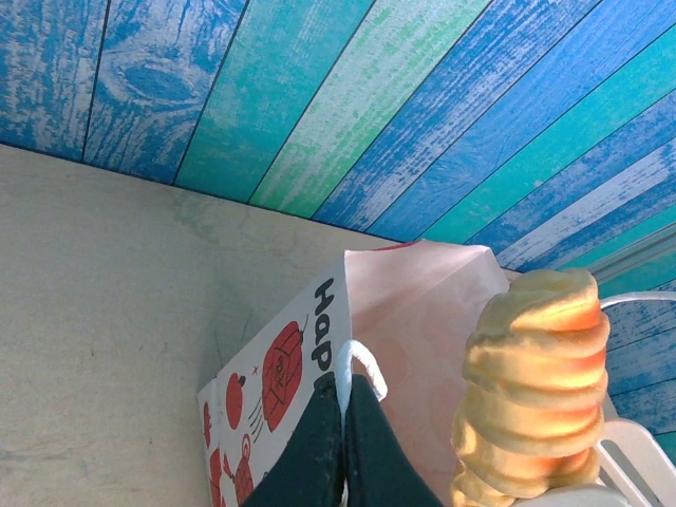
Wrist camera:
**Question:** Is the paper bag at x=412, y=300 less than 40cm from the gripper's fingertips?
[A] No
[B] Yes
**Answer:** B

